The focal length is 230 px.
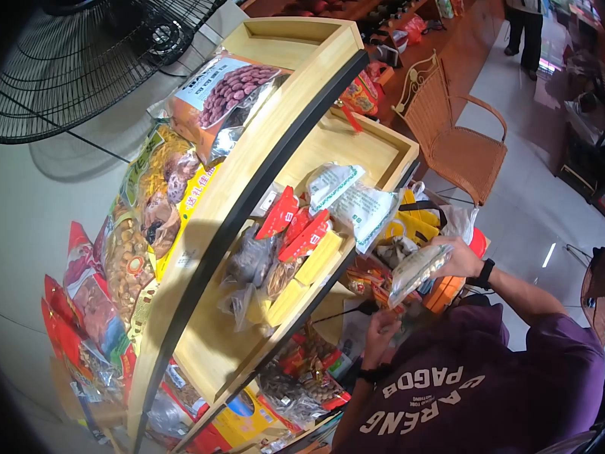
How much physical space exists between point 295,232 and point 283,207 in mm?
82

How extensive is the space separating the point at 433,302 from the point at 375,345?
1.047ft

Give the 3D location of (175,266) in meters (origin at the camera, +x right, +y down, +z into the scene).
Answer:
(-0.196, 0.061, 0.316)

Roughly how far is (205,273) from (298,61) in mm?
401

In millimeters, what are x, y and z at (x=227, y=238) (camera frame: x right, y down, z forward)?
(-117, 18, 348)

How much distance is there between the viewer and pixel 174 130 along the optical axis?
1.114 feet

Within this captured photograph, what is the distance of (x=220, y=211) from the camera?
0.321 metres

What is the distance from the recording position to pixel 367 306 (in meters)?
0.916

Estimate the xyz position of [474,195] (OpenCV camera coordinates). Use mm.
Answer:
(808, -148, 866)

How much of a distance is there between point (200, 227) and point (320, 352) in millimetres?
861

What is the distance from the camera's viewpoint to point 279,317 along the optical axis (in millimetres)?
592

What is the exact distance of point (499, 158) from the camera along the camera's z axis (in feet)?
3.006

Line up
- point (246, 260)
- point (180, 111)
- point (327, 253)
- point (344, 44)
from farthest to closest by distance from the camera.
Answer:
point (246, 260) → point (327, 253) → point (180, 111) → point (344, 44)

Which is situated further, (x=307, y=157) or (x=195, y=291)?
(x=307, y=157)

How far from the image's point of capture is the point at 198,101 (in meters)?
0.286

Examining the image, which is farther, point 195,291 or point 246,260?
point 246,260

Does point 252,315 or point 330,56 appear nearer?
point 330,56

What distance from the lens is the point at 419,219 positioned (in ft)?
2.158

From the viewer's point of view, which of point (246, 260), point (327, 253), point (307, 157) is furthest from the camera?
point (307, 157)

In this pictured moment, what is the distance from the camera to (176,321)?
1.249 ft

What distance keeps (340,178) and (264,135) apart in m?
0.250

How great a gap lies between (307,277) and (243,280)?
20.4 cm

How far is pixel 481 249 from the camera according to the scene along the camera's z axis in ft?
1.951
